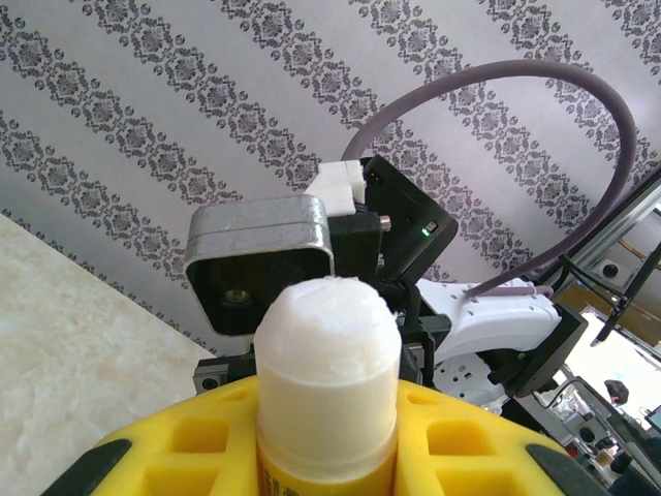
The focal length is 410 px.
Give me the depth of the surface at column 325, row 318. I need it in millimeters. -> 59 mm.
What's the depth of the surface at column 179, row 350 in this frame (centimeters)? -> 65.4 cm.
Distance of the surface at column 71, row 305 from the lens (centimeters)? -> 56.5 cm.
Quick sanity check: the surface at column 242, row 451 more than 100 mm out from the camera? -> No.
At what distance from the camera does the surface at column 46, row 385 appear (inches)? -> 17.6 in.
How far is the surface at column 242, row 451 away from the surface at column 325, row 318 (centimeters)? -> 2.5 cm.
